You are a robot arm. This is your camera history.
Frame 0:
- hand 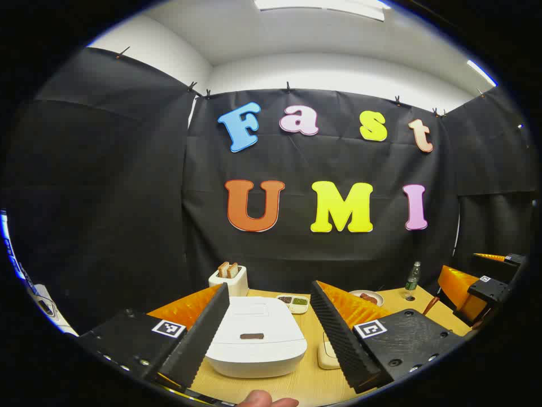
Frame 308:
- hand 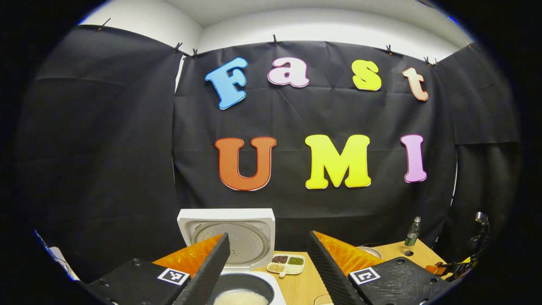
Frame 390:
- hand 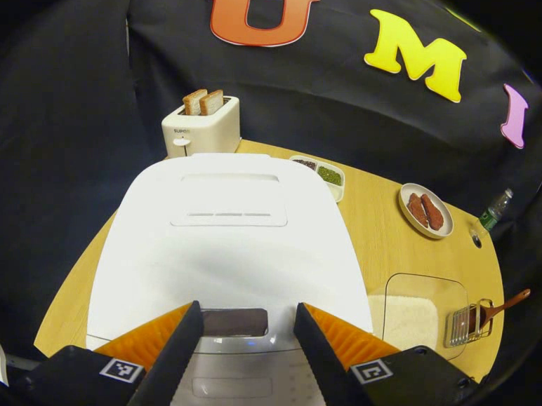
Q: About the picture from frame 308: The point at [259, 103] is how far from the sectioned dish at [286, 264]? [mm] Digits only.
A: 873
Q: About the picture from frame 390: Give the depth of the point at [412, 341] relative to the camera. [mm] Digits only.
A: 248
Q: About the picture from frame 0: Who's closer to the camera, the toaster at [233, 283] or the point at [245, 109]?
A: toaster at [233, 283]
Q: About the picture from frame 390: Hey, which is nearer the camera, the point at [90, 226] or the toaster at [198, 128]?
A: toaster at [198, 128]
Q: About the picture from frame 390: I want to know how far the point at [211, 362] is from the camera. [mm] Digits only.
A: 108
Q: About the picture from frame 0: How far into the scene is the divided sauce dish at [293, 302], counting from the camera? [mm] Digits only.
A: 647
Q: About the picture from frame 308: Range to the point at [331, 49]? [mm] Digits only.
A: 796
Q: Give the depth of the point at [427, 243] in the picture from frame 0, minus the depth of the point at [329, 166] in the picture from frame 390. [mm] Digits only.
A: 132
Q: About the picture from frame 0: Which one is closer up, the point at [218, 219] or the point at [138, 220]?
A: point at [138, 220]
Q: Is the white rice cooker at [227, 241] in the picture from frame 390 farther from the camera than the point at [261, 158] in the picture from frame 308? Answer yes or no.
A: no
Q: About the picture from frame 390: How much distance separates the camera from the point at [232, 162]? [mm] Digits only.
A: 253
